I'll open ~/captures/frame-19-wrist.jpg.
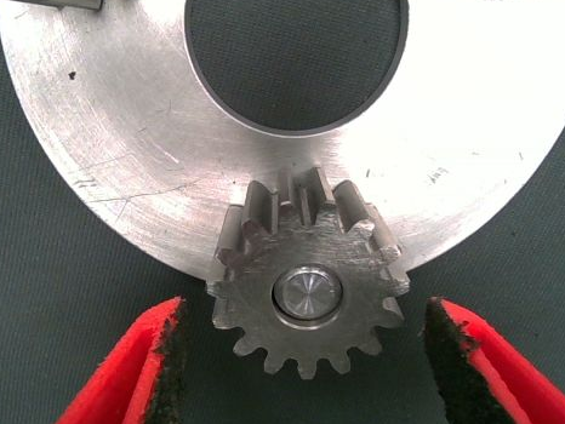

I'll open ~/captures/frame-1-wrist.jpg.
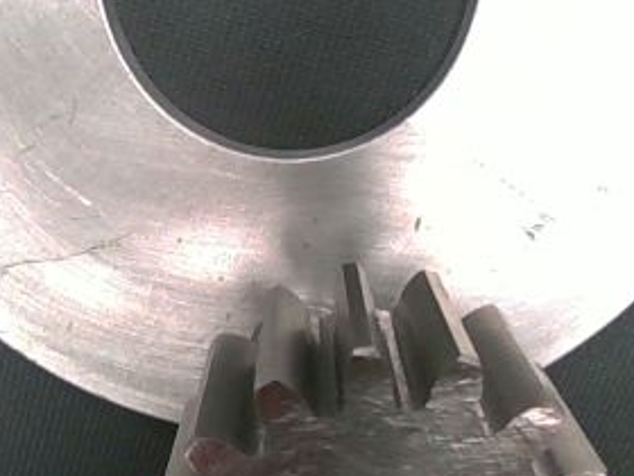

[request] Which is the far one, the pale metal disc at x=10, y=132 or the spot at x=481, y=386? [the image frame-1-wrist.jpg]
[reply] the pale metal disc at x=10, y=132
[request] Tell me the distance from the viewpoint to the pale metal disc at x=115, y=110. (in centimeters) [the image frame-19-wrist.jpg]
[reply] 11.3 centimeters
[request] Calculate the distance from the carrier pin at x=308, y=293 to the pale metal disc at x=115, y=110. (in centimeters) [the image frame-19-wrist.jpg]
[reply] 6.4 centimeters
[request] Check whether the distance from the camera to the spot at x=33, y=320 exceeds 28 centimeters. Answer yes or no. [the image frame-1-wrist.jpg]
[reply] no
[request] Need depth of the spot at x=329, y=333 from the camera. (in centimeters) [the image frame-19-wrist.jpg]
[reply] 9.9 centimeters
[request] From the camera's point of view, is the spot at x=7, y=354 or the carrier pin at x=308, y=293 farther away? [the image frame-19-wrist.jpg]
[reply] the spot at x=7, y=354
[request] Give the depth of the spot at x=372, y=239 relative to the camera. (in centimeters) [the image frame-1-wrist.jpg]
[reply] 12.8 centimeters
